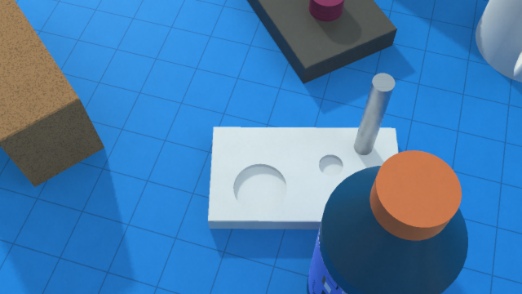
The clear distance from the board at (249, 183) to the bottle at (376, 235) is 0.006 m.
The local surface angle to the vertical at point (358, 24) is 90 deg.
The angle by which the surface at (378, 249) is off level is 57 deg.
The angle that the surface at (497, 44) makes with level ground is 90 deg.
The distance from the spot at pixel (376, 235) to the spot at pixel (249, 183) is 0.141 m.
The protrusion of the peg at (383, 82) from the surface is 0.069 m.
